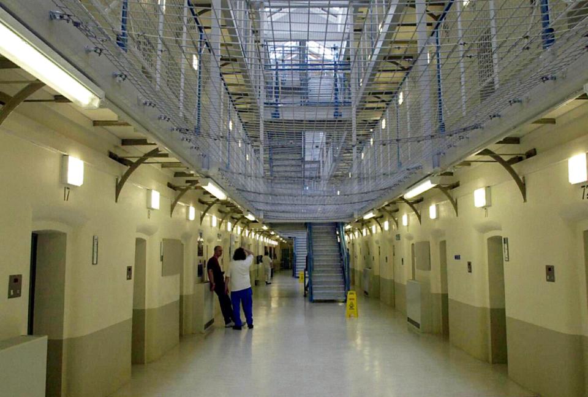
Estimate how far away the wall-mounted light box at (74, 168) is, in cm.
362.9
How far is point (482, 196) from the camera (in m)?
5.449
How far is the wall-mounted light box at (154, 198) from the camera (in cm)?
546.1
